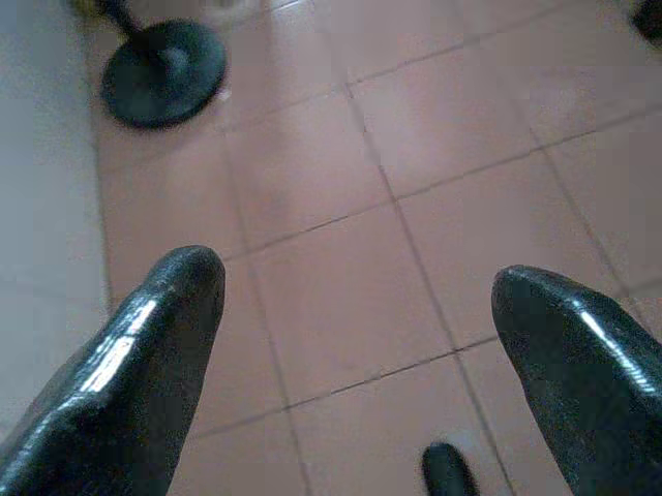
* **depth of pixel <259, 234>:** 81.9 centimeters
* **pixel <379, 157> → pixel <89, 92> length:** 69.8 centimeters
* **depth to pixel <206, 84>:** 92.0 centimeters
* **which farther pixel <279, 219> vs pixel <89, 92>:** pixel <89, 92>
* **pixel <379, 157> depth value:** 85.1 centimeters
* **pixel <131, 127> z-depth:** 91.0 centimeters
